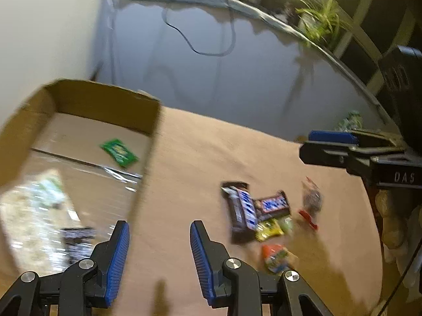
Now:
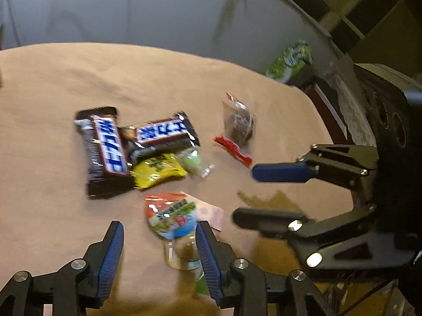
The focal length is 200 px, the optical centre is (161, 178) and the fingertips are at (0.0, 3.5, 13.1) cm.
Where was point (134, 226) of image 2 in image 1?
[253, 263]
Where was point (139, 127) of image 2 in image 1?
[262, 200]
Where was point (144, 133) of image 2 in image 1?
[265, 205]
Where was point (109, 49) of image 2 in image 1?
[230, 129]
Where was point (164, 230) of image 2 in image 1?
[273, 267]
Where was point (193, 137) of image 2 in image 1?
[289, 209]
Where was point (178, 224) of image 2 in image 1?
[280, 264]
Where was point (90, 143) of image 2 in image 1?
[236, 207]
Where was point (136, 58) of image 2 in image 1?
[250, 141]
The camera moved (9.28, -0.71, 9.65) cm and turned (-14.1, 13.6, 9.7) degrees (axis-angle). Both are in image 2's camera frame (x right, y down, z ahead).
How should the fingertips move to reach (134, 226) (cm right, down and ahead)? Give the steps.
Same point in image 1: (253, 263)
Lens distortion: too large to triangulate
Depth ≈ 15.7 cm
Right of the camera = (x - centre x) × depth / focal length = (134 - 161) × 15.7 / 200 = -2.1 cm
Down from the camera = (y - centre y) × depth / focal length = (226 - 178) × 15.7 / 200 = 3.8 cm
Offset = (right, down, depth) - fingertips = (-2.1, 3.8, 15.7) - (0.0, 3.5, 13.1) = (-2.1, 0.3, 2.6) cm
Would the fingertips close on that exact spot? no
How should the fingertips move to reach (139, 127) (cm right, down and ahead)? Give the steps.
Same point in image 1: (262, 200)
Lens distortion: too large to triangulate
Depth ≈ 16.6 cm
Right of the camera ≈ -1.9 cm
Down from the camera ≈ -4.4 cm
Offset = (right, down, depth) - fingertips = (-1.9, -4.4, 16.6) - (0.0, 3.5, 13.1) = (-1.9, -7.9, 3.5) cm
Would the fingertips close on that exact spot? no
